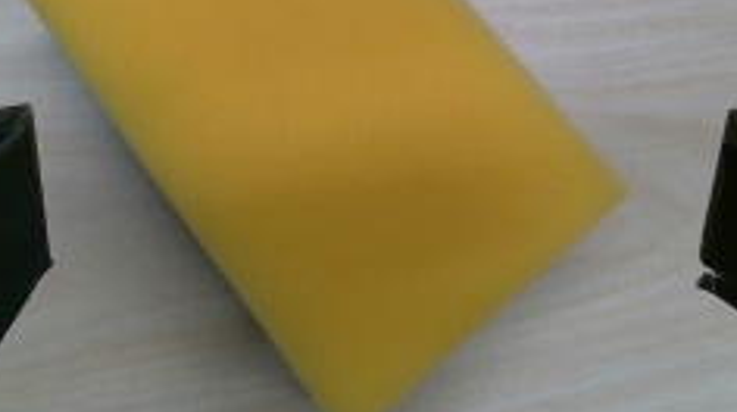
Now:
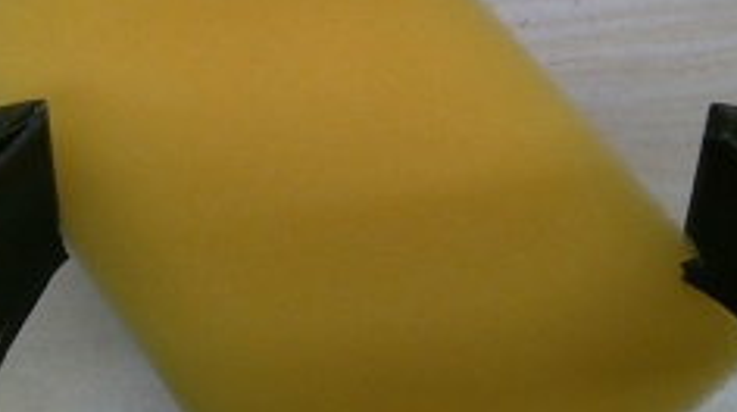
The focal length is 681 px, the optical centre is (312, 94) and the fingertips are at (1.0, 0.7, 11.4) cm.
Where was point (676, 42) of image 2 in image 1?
[569, 15]
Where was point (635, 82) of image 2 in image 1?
[539, 44]
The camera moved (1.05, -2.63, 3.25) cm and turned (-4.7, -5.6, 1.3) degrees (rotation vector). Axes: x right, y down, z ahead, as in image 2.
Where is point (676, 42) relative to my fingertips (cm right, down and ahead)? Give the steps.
Match in image 1: (569, 15)
Lens distortion: small
Corrected for the turn = (569, 15) rotated by (4.7, 5.6, -1.3) degrees = (650, -54)
Parallax in y = -54 - 42 = -96 px
Pixels from centre = -54 - 94 = -148 px
Depth = (focal length * move down - pixels from centre * move ahead) / parallax = (681 * (-2.63) - (-148) * 3.25) / (-96) = (-1791.03 - (-481)) / (-96) = -1310.03 / (-96) = 13.6 cm
Right of the camera = (x - centre x) * depth / focal length = (676 - 312) * 13.6 / 681 = 7.3 cm
Down from the camera = (y - centre y) * depth / focal length = (42 - 94) * 13.6 / 681 = -1.0 cm
From the fingertips = (right, down, depth) - fingertips = (7.3, -1.0, 13.6) - (1.0, 0.7, 11.4) = (6.3, -1.7, 2.2) cm
Between the fingers? no
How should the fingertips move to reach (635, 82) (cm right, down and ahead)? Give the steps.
Match in image 1: (539, 44)
Lens distortion: small
Corrected for the turn = (539, 44) rotated by (4.7, 5.6, -1.3) degrees = (617, -22)
Parallax in y = -22 - 82 = -104 px
Pixels from centre = -22 - 94 = -116 px
Depth = (focal length * move down - pixels from centre * move ahead) / parallax = (681 * (-2.63) - (-116) * 3.25) / (-104) = (-1791.03 - (-377)) / (-104) = -1414.03 / (-104) = 13.6 cm
Right of the camera = (x - centre x) * depth / focal length = (635 - 312) * 13.6 / 681 = 6.5 cm
Down from the camera = (y - centre y) * depth / focal length = (82 - 94) * 13.6 / 681 = -0.2 cm
From the fingertips = (right, down, depth) - fingertips = (6.5, -0.2, 13.6) - (1.0, 0.7, 11.4) = (5.5, -0.9, 2.2) cm
Between the fingers? no
